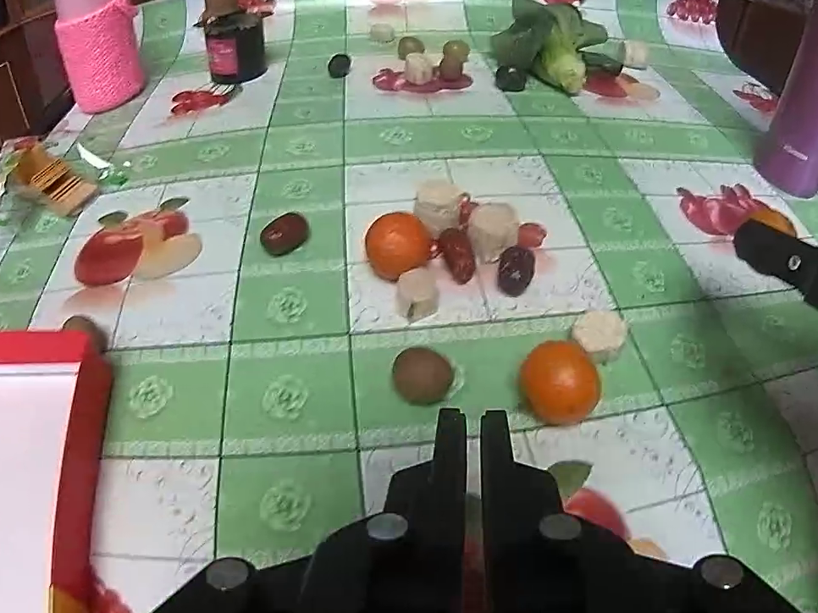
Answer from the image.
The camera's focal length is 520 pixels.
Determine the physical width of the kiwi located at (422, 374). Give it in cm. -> About 2.6 cm.
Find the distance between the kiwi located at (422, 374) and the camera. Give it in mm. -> About 204 mm.
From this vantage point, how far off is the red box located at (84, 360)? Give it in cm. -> About 17.6 cm.
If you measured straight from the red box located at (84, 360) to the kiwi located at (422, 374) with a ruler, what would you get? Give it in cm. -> About 14.8 cm.
